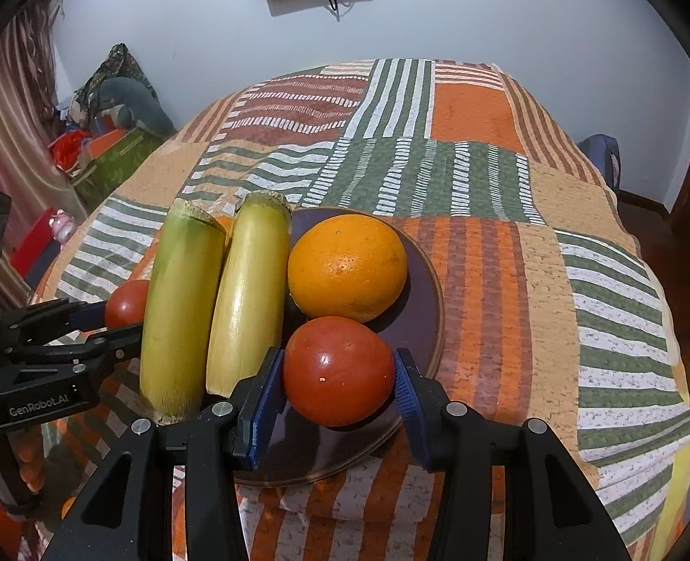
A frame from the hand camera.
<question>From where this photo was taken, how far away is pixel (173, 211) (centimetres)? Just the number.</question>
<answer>11.7</answer>
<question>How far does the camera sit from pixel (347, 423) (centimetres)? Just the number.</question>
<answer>9.5</answer>
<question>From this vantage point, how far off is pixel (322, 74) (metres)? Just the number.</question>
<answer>0.387</answer>
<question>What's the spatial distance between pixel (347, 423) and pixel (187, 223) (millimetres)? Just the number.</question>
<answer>113</answer>
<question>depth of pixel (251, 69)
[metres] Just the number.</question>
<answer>0.940</answer>
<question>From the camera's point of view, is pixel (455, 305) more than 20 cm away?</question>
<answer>no</answer>
